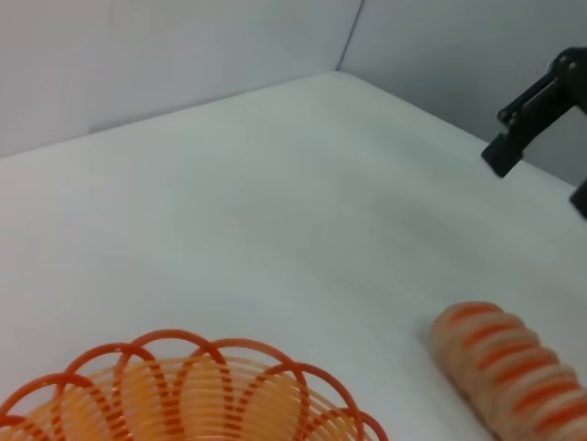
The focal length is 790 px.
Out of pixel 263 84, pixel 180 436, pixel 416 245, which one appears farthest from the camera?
pixel 263 84

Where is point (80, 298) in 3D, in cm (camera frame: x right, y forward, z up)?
(-10.7, 39.9, -4.0)

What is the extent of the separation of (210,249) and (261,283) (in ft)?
0.129

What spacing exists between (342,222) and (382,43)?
1.172ft

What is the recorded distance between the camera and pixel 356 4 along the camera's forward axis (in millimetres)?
818

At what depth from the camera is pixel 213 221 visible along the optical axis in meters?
0.506

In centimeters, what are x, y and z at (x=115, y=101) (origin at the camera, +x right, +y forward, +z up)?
(-12.3, 55.5, 8.2)

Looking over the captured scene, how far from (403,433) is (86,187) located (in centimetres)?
24.5

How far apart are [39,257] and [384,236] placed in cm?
24.5

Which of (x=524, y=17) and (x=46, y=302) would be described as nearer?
(x=46, y=302)

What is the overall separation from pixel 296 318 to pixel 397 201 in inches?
8.17

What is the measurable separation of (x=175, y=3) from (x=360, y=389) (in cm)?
30.2

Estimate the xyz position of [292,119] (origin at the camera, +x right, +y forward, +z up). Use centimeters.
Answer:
(-0.1, 69.9, 8.8)

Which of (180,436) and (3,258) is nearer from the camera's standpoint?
(180,436)

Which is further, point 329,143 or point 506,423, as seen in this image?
point 329,143

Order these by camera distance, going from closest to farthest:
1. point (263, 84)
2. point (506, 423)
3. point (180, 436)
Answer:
1. point (180, 436)
2. point (506, 423)
3. point (263, 84)

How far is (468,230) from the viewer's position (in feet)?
2.020

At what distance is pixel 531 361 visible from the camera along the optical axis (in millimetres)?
407

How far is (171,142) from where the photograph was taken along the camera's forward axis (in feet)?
1.917

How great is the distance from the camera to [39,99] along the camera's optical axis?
48.9 centimetres

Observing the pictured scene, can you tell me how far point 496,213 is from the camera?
2.171 ft

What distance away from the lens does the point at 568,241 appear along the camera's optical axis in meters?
0.657

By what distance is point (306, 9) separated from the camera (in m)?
0.724
